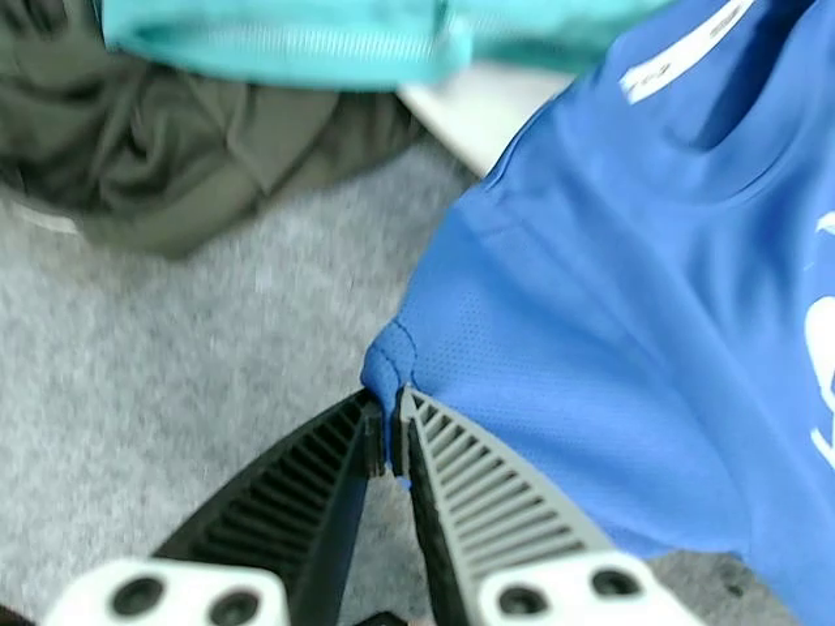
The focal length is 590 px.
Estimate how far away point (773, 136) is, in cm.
22.9
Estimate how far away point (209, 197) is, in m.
0.24
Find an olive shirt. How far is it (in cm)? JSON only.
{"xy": [168, 158], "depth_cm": 24.5}
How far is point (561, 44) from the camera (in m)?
0.23
